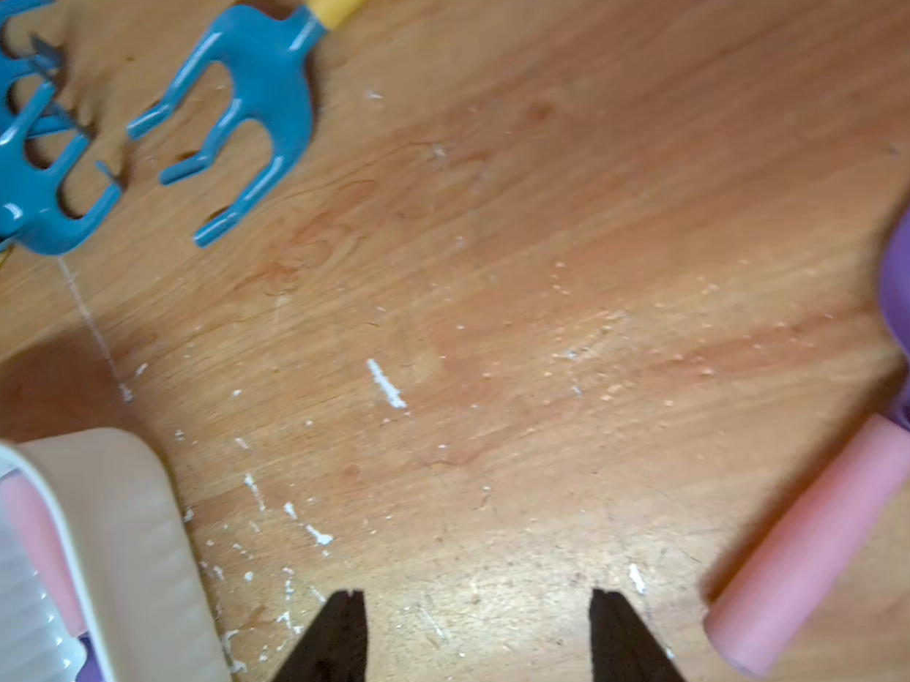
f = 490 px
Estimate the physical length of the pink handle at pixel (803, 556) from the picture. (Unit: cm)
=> 10.0 cm
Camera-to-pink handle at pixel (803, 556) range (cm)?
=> 17.9 cm
